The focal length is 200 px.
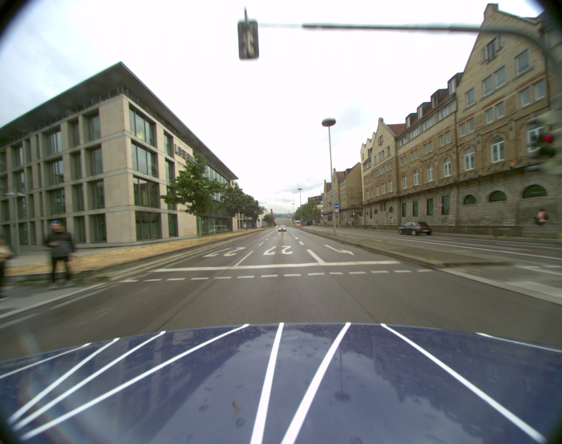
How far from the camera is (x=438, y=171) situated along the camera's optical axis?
2604 cm

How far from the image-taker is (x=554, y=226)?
1486 centimetres

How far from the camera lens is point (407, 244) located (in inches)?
540

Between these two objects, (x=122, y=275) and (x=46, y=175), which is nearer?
(x=122, y=275)

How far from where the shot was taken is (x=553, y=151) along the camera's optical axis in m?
3.94

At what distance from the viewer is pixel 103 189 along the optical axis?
2045 centimetres

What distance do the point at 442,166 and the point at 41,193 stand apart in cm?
5198

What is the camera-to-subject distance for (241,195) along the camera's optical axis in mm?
36216

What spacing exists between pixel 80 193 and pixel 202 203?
1421 centimetres

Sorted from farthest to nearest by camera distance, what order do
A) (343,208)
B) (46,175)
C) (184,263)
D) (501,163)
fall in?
(343,208) > (46,175) > (501,163) > (184,263)

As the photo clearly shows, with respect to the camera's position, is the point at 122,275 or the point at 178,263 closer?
the point at 122,275

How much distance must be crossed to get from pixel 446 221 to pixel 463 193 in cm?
399

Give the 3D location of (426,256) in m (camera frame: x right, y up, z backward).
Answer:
(5.75, -1.30, -7.85)

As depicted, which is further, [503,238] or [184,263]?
[503,238]

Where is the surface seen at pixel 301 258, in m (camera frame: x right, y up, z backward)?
(0.91, -1.65, -9.48)

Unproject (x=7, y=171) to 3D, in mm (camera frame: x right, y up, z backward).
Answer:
(-40261, 7705, -28944)

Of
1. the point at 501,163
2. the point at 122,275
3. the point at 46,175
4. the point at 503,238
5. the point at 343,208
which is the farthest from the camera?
the point at 343,208

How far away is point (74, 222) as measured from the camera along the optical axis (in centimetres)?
2278

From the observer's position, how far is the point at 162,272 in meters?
7.61

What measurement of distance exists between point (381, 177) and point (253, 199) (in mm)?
29875

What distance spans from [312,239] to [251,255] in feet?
33.8

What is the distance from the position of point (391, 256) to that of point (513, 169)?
722 inches

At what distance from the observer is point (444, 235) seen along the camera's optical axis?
1969cm
